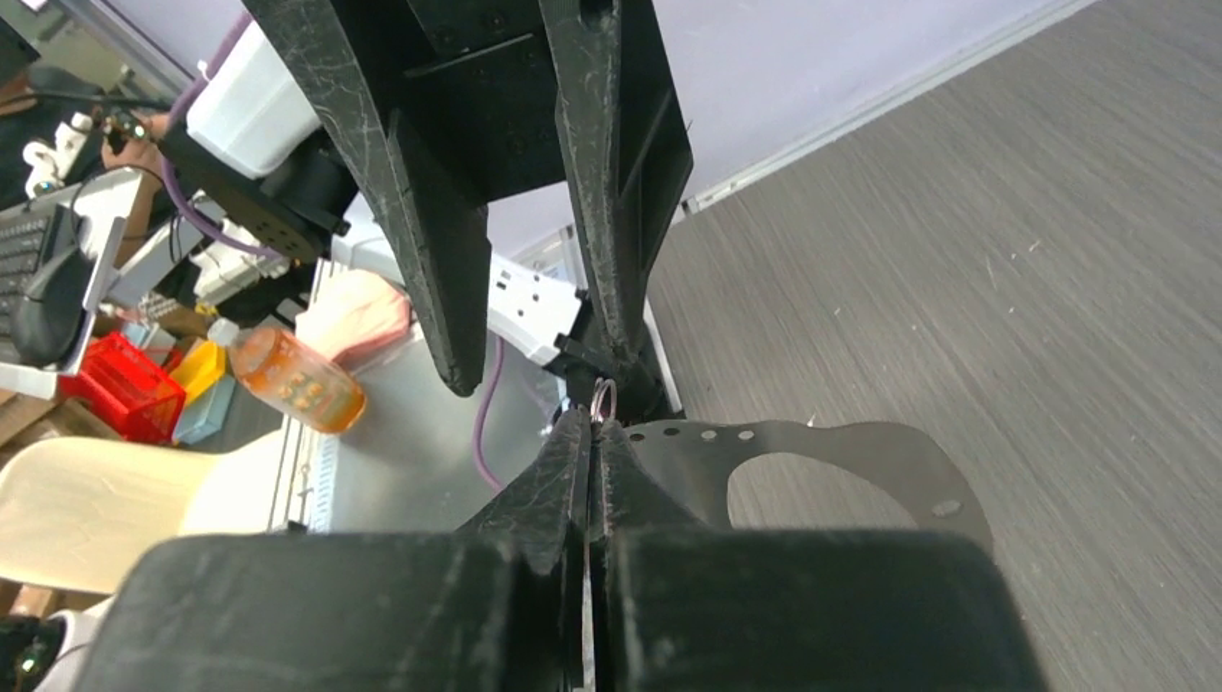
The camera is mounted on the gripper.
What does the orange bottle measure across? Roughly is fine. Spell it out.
eight centimetres
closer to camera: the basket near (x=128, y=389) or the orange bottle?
the orange bottle
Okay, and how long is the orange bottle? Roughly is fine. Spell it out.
twenty centimetres
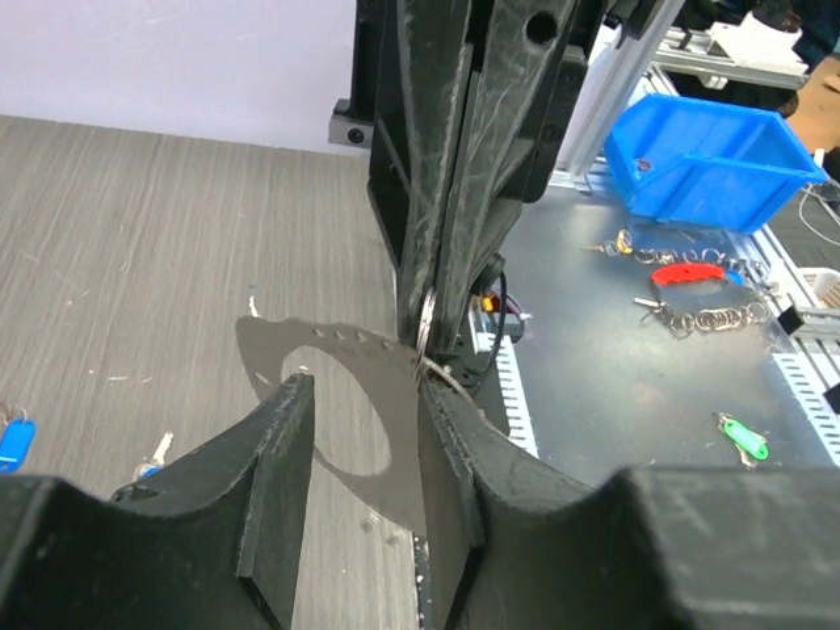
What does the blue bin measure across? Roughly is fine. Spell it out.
eighteen centimetres
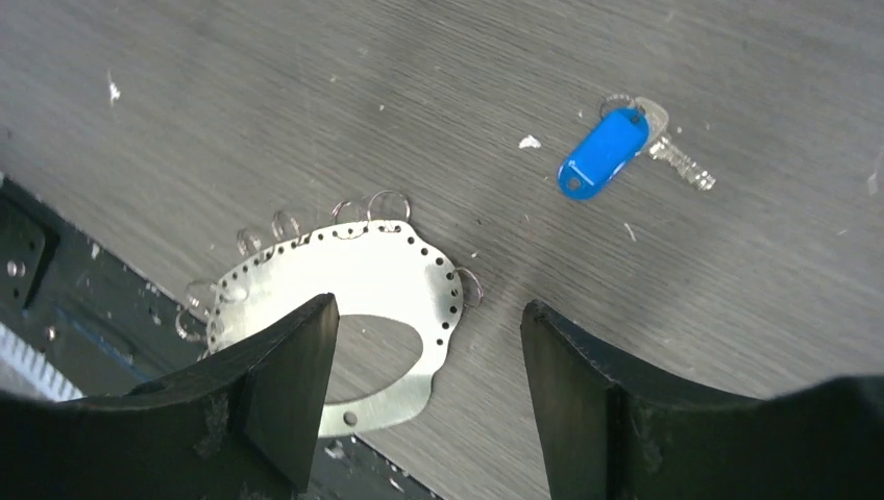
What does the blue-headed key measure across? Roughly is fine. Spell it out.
two centimetres
